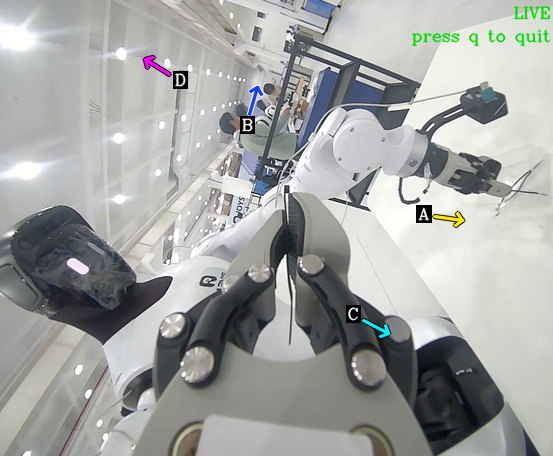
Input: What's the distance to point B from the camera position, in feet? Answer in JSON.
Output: {"answer_ft": 20.1}
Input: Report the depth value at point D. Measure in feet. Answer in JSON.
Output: {"answer_ft": 13.7}
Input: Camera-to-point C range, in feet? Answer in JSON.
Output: {"answer_ft": 0.2}
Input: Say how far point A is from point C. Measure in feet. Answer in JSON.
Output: {"answer_ft": 1.7}
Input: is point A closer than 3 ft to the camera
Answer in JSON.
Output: {"answer": true}
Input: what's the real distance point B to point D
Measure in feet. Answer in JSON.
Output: {"answer_ft": 9.6}
